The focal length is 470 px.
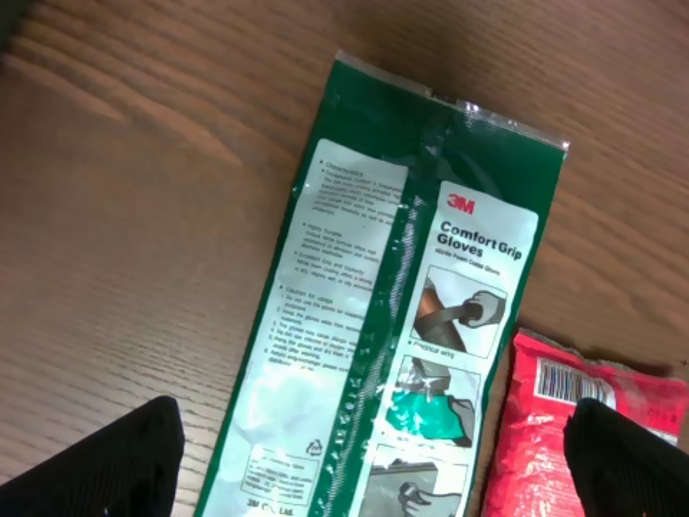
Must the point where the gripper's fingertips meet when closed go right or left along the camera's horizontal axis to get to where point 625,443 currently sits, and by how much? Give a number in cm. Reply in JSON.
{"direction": "right", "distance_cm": 4.0}

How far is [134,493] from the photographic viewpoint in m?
0.084

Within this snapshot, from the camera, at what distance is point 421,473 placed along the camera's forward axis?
235 mm

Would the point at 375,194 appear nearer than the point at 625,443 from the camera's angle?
No

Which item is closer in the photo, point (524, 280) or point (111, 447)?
point (111, 447)

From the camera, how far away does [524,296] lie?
265 mm

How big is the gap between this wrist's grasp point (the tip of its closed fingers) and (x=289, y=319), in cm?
14.4

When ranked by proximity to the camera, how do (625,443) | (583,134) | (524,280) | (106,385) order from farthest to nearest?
(583,134)
(524,280)
(106,385)
(625,443)

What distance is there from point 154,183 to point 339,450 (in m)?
0.164

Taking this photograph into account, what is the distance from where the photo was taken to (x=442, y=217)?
0.245m

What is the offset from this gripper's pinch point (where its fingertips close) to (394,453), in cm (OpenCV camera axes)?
(2.1, 6.5, 14.0)

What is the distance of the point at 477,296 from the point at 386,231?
60 millimetres

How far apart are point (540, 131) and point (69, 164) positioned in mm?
251

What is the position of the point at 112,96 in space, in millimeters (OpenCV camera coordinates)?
(-117, -82, 242)

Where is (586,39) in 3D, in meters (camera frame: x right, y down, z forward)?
(0.150, -0.136, 0.279)

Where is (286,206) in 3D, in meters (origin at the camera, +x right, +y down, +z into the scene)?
(-0.030, -0.028, 0.250)

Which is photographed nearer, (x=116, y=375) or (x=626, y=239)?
(x=116, y=375)

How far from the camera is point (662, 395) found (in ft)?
0.809

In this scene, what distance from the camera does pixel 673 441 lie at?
24.2 centimetres

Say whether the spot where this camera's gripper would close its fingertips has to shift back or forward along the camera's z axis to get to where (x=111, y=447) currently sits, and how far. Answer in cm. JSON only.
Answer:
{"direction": "back", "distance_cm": 2.0}

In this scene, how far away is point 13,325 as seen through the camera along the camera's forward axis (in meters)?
0.231

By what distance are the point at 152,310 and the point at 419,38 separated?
208 mm

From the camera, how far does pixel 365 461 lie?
23.4cm

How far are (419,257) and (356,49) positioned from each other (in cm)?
12.2

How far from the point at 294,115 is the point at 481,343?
158 mm

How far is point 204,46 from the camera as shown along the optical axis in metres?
0.250

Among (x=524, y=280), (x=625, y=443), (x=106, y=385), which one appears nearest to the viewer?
(x=625, y=443)
